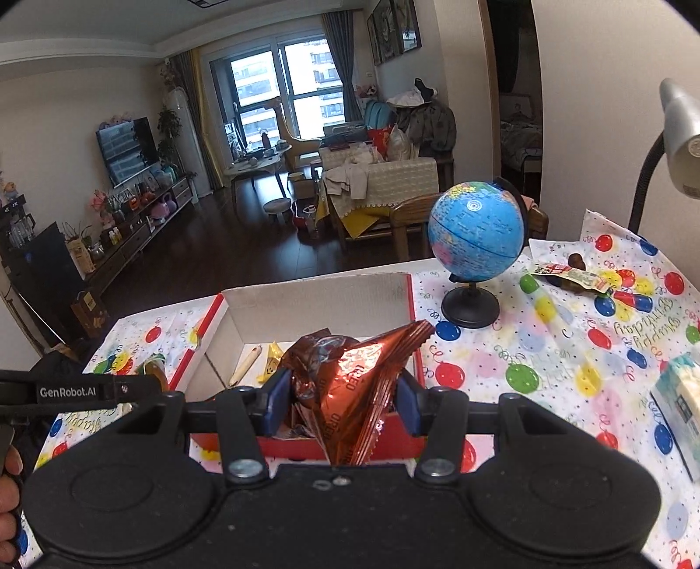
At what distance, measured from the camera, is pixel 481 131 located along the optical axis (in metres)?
1.812

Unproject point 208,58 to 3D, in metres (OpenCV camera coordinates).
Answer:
(-2.023, -3.557, 3.579)

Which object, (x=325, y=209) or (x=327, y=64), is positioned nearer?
(x=325, y=209)

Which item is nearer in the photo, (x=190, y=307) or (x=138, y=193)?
(x=190, y=307)

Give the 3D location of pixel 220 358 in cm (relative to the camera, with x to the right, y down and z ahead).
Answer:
(-18.0, 8.9, 44.7)

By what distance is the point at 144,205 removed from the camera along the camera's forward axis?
10.008 ft

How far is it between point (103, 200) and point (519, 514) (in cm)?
368.3

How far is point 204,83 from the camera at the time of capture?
3789mm

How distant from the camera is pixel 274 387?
0.110 metres

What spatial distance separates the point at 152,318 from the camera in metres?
0.648

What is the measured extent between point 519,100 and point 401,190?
391.5 centimetres

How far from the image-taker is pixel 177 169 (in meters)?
3.919

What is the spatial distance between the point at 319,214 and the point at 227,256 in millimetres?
960

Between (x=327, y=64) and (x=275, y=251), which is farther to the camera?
(x=327, y=64)

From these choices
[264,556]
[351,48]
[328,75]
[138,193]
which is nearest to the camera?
[264,556]

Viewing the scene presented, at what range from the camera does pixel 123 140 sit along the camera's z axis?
2863 millimetres

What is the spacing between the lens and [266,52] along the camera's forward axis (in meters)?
3.714

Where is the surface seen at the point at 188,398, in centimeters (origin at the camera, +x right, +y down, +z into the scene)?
(-18.9, 12.2, 35.2)

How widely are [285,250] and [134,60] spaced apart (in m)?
3.484

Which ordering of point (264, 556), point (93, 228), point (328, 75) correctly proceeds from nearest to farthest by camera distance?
point (264, 556) < point (93, 228) < point (328, 75)

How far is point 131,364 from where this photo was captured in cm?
53.2

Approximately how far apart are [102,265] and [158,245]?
1013 millimetres

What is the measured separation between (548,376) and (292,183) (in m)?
3.267
